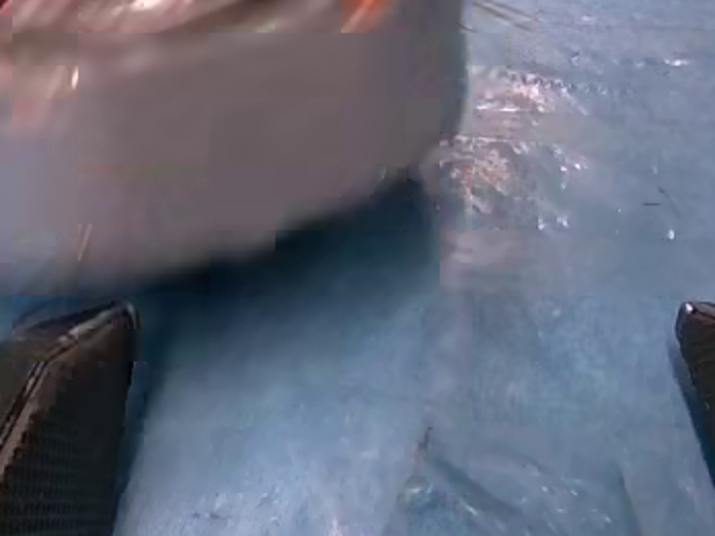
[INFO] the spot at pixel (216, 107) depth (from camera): 0.090 metres
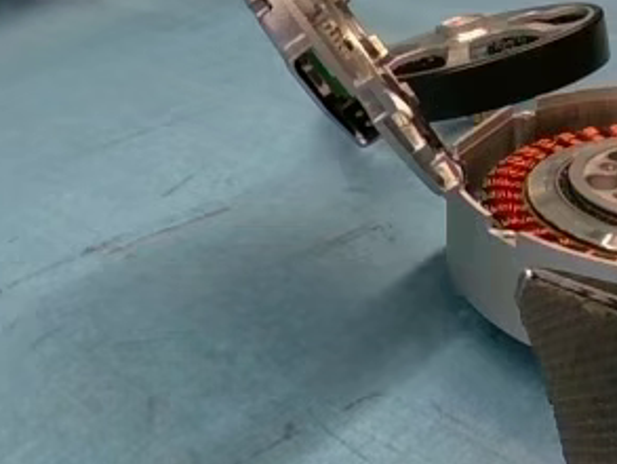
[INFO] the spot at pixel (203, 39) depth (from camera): 0.419 metres
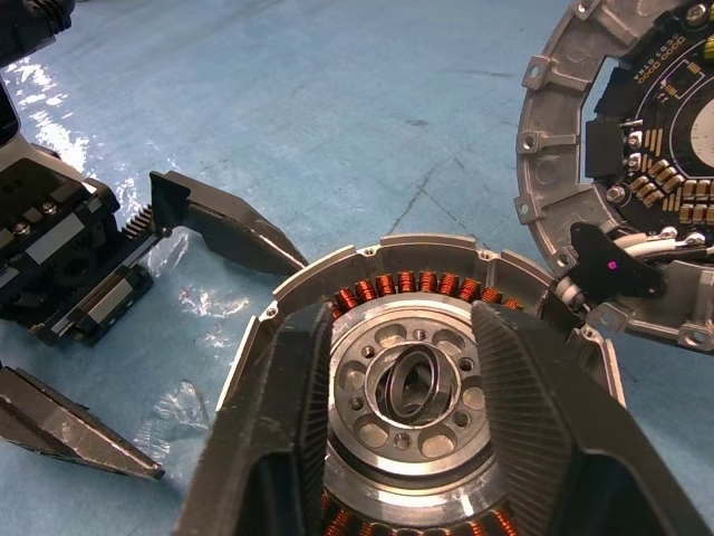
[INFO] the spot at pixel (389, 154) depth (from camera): 0.215 metres
